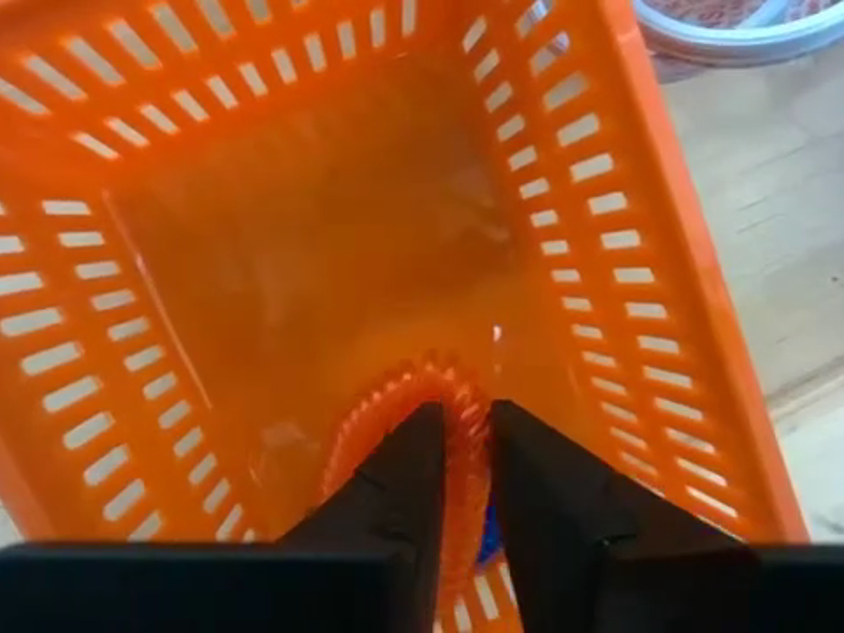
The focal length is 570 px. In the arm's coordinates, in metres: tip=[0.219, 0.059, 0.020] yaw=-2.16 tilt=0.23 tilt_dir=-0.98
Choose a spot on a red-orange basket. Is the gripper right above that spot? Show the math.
Red-orange basket: pixel (62, 334)
Spot straight below the gripper: (446, 382)
Error right in the image ≈ -0.074 m
Error up in the image ≈ 0.018 m
Image right, in the arm's axes = (cos(yaw), sin(yaw)) = (cos(-2.16), sin(-2.16)) = (-0.556, -0.831)
Image up, in the arm's axes = (-sin(yaw), cos(yaw)) = (0.831, -0.556)
Move = error right × image right + error up × image up = -0.074 × (-0.556, -0.831) + 0.018 × (0.831, -0.556) = (0.056, 0.051) m
Target = tip + move = (0.219, 0.059) + (0.056, 0.051) = (0.275, 0.110) m
Distance to move = √(0.056² + 0.051²) = 0.076 m
Lined up (within 0.02 m)? 0.076 ≥ 0.02, so no
